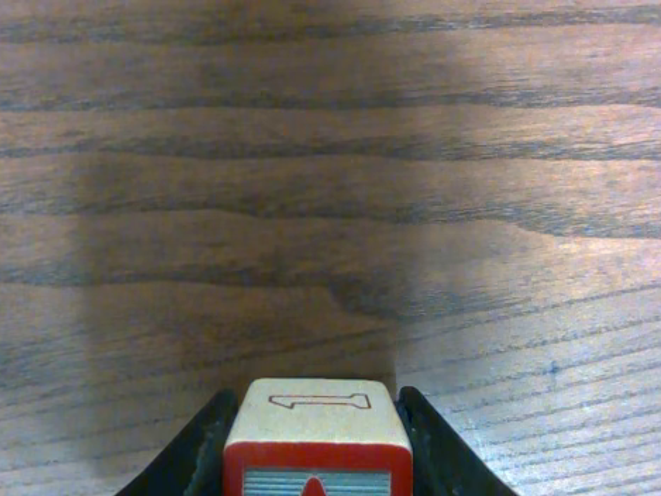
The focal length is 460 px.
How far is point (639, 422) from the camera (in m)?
0.109
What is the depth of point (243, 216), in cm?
9.6
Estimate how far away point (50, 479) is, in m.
0.097
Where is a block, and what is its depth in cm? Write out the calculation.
Position in the image: (316, 448)
Opposite edges: (226, 443), (409, 443)
Apparent size = 409 − 226 = 183 px
Physical size ≈ 2.8 cm
Distance from the camera = focal length × physical size ÷ apparent size = 460 × 2.8 ÷ 183 = 7.0 cm
